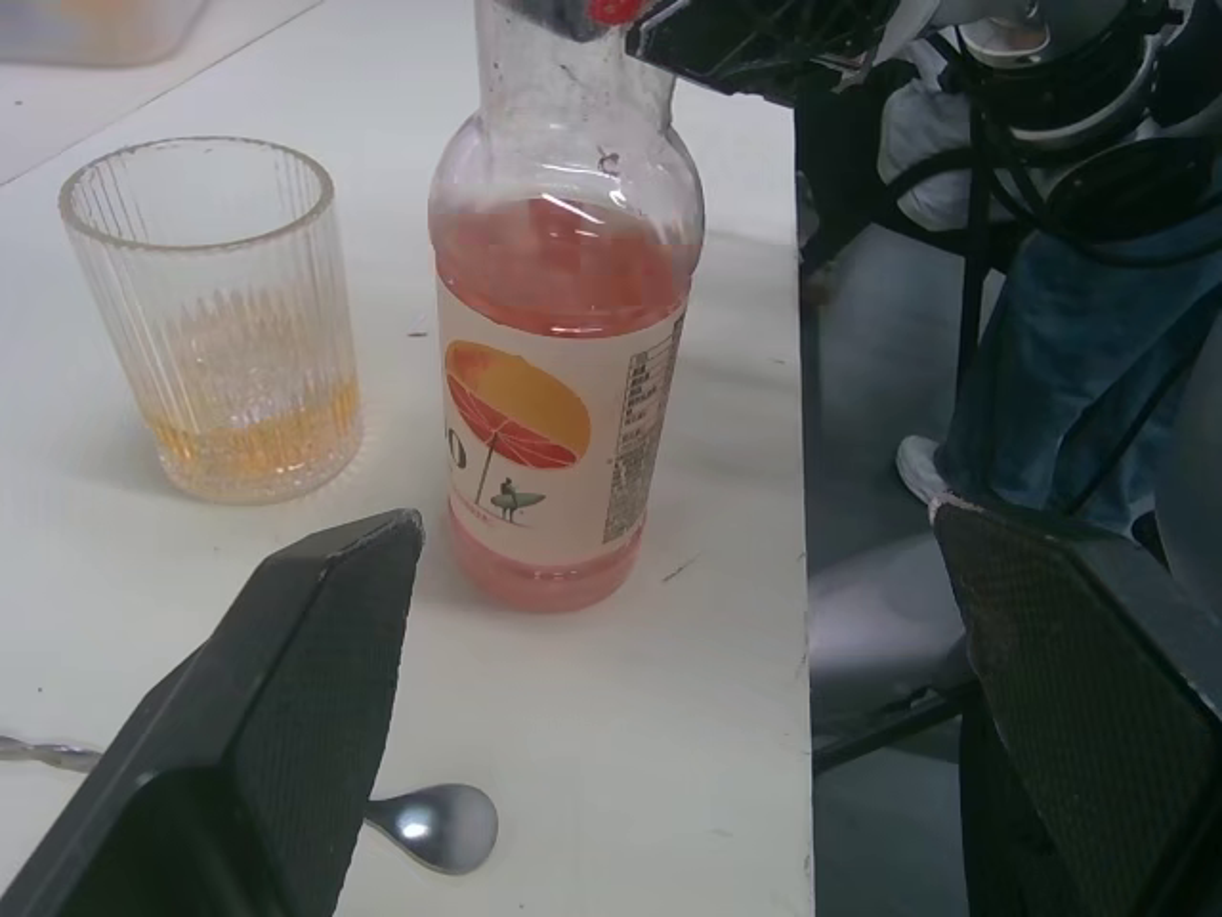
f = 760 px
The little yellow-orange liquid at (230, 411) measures 63mm across.
